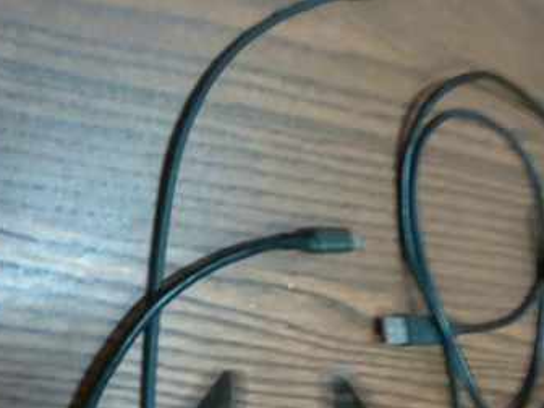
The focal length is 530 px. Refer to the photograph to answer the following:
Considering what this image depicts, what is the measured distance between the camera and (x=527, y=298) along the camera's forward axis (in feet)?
1.005

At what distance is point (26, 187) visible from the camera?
162mm

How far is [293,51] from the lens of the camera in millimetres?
226

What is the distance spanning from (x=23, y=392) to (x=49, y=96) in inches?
3.56

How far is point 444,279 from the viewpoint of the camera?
0.266 meters

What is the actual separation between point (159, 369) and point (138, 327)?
1.8cm

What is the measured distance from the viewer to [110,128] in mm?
178

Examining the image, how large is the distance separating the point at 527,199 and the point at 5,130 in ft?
0.933

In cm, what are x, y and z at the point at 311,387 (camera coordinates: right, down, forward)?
(1.6, 7.5, 21.3)

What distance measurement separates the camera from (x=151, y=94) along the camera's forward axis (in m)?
0.188

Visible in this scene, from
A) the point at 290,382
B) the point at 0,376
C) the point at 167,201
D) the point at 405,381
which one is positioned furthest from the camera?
the point at 405,381

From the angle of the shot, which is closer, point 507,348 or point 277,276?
point 277,276

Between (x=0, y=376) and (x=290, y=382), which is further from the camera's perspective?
(x=290, y=382)

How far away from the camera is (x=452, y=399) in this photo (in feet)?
0.854

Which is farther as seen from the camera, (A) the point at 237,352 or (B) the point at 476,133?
(B) the point at 476,133

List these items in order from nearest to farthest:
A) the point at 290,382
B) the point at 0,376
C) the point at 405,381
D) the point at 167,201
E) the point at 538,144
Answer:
the point at 0,376 < the point at 167,201 < the point at 290,382 < the point at 405,381 < the point at 538,144

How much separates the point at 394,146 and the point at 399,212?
32 millimetres

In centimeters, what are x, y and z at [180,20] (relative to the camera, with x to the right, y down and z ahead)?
(-3.4, -6.8, 19.7)

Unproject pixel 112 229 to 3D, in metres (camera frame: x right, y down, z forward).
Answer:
(-0.052, 0.008, 0.175)

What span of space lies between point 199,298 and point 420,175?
134 millimetres

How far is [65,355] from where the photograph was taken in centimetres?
16.3

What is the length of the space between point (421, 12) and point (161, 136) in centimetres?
16.8

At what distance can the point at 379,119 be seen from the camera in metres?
0.251
